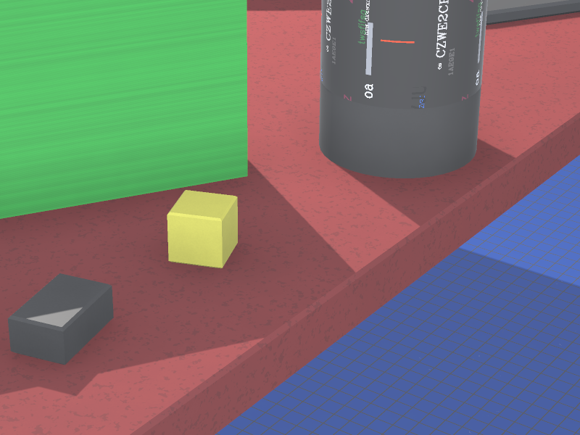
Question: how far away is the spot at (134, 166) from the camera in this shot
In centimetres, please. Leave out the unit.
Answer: 73.9

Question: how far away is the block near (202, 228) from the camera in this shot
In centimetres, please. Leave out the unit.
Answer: 66.9

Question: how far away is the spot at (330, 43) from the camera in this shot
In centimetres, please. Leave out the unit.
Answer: 76.0

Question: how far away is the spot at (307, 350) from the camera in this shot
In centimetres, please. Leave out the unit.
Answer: 65.3

